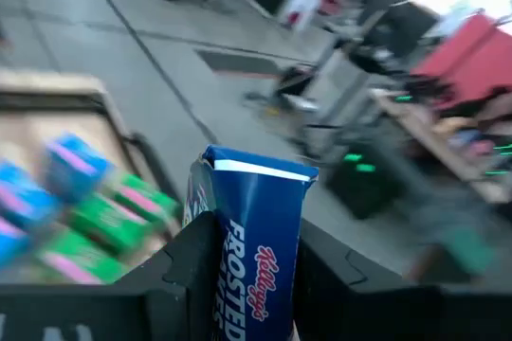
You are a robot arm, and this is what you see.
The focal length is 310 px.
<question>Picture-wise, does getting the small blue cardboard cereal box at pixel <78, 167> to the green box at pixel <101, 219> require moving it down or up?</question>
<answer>Down.</answer>
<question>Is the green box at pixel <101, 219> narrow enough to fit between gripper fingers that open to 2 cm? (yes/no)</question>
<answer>No.</answer>
